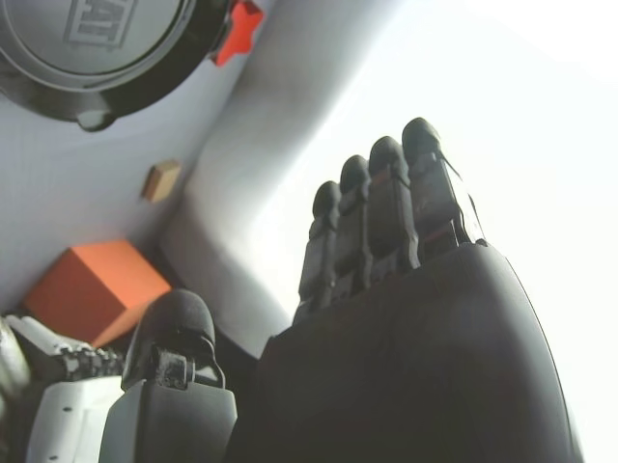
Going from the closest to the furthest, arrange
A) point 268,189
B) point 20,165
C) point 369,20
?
1. point 20,165
2. point 369,20
3. point 268,189

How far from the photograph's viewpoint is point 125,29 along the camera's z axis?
0.21 metres

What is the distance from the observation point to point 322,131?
16.12 inches

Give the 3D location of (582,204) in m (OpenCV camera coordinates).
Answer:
(0.293, -0.048, 0.367)

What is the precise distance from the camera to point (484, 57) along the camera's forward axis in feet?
1.05

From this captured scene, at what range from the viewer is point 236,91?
411 millimetres

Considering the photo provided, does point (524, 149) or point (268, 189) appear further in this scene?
point (268, 189)

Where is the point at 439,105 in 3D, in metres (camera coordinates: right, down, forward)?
(0.122, -0.158, 0.356)

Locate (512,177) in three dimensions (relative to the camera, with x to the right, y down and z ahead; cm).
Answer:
(21.4, -8.2, 37.4)

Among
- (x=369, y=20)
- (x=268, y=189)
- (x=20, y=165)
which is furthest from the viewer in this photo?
(x=268, y=189)

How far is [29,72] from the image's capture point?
18.5cm

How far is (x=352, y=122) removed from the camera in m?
0.39

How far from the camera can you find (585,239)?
1.265ft

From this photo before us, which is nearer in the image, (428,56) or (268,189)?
(428,56)

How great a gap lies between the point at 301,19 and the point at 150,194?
295mm

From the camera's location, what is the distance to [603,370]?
1.549 ft

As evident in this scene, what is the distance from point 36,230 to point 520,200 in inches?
21.30

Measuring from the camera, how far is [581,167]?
34.7 centimetres

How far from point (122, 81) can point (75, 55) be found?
0.138 ft

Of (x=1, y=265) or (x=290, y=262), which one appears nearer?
(x=1, y=265)

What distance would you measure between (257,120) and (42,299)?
1.234 feet

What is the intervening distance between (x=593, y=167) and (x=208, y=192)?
1.697 ft

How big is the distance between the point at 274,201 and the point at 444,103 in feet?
0.88
